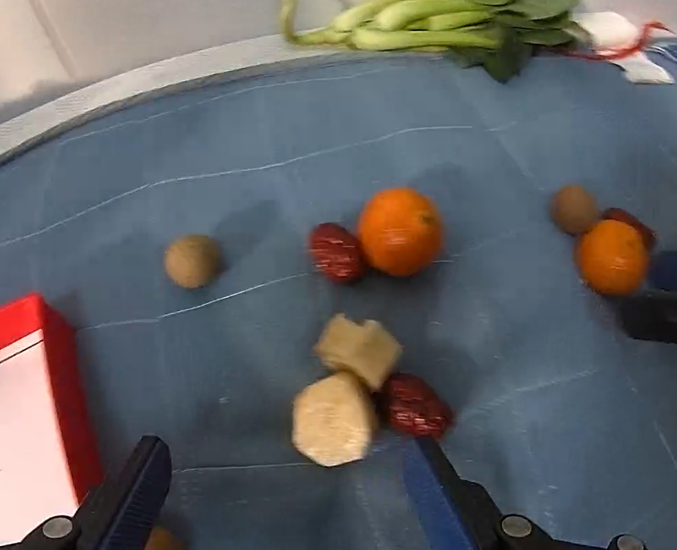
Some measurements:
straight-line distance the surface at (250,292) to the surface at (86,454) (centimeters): 7.9
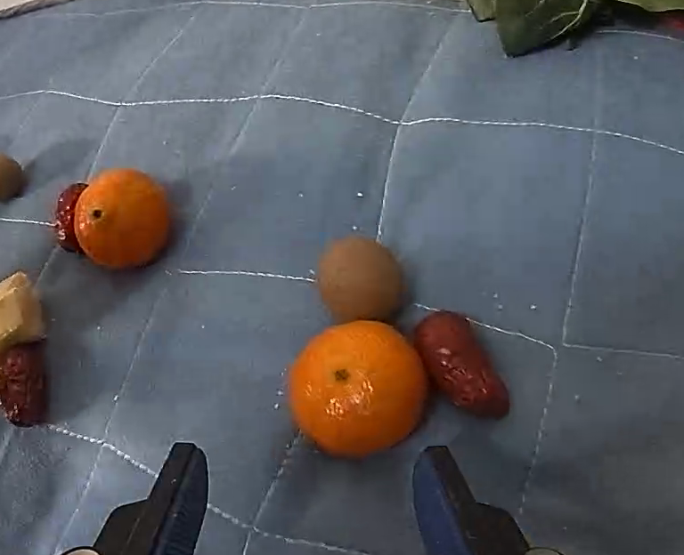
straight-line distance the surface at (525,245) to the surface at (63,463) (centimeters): 16.0
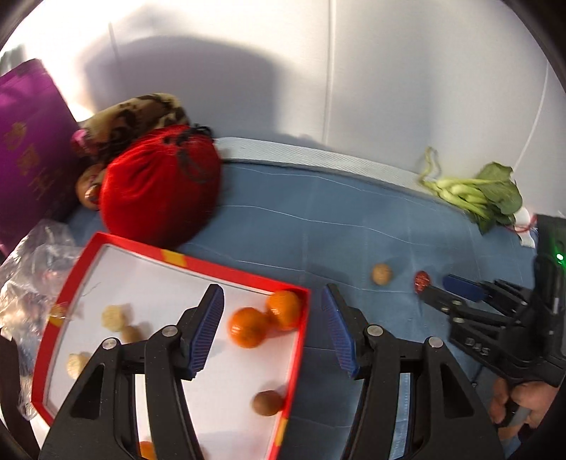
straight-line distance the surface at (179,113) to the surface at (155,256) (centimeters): 20.2
